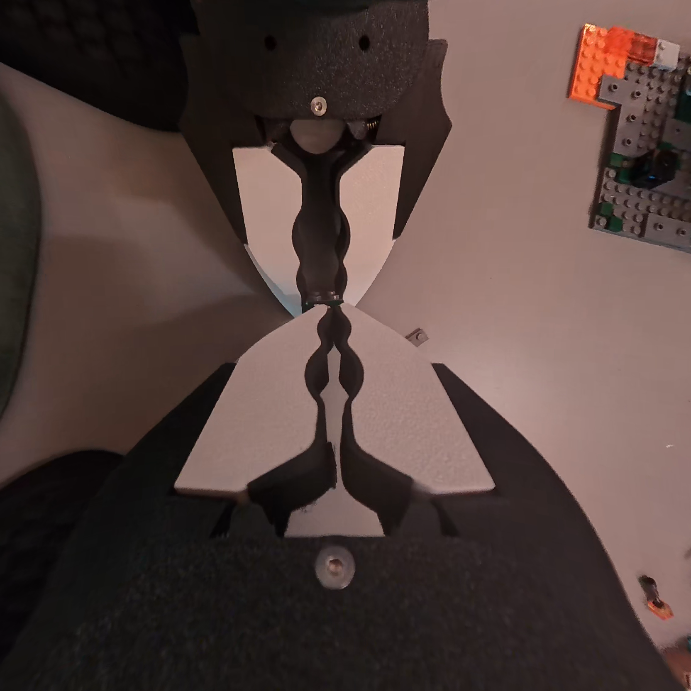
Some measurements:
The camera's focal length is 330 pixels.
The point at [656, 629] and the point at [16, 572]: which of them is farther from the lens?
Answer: point at [656, 629]
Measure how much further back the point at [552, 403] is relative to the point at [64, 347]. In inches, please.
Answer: 1.4
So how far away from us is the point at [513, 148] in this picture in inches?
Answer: 8.5
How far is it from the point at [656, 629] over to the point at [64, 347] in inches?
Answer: 16.4
